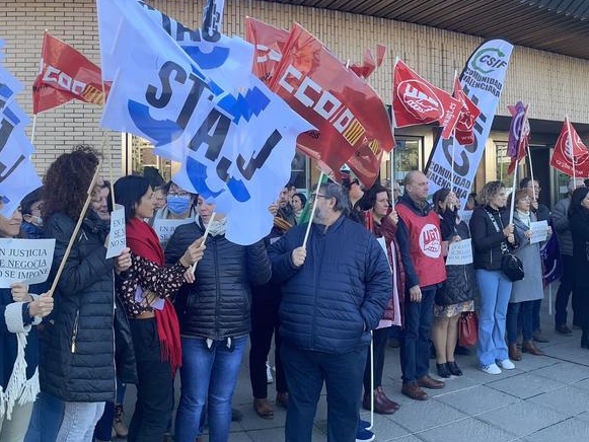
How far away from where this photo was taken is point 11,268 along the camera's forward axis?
3.12m

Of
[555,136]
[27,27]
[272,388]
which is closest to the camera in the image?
[272,388]

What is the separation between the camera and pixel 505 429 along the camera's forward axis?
5.21 meters

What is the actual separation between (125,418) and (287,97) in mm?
3081

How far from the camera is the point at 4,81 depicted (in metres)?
3.33

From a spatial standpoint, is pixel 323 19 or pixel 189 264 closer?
pixel 189 264

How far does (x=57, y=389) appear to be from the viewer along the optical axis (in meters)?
3.44

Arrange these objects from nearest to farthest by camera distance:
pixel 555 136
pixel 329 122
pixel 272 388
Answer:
1. pixel 329 122
2. pixel 272 388
3. pixel 555 136

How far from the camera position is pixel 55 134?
30.6 feet

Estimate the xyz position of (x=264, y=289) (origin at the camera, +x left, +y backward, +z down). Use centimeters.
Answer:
(27, -551, 60)

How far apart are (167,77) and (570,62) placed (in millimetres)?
13444

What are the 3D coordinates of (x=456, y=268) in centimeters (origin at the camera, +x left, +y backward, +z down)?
(-170, -659, 49)

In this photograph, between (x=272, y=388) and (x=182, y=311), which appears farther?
(x=272, y=388)

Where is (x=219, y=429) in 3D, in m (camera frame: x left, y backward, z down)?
(0.50, -4.20, 1.39)

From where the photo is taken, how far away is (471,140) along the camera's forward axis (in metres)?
6.61

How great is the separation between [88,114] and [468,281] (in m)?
6.04

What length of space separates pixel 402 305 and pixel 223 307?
241 cm

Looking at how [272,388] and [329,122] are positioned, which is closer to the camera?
[329,122]

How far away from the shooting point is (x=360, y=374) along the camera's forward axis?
14.6ft

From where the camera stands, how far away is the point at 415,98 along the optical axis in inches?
252

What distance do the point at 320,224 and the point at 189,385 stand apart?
143 cm

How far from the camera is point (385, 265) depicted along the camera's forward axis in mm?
4469

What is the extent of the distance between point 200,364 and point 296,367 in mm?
722
